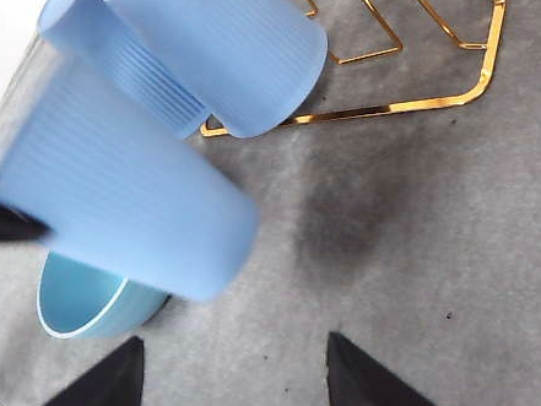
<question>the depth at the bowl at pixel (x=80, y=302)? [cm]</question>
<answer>40.3</answer>
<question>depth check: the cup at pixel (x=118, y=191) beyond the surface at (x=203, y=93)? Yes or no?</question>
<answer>No</answer>
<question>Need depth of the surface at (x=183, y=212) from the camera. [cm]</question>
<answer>21.7</answer>
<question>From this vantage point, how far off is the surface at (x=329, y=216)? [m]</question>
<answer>0.324</answer>
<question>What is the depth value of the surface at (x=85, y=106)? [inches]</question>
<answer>7.3</answer>
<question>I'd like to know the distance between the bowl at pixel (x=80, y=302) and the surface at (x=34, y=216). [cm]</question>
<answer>23.7</answer>
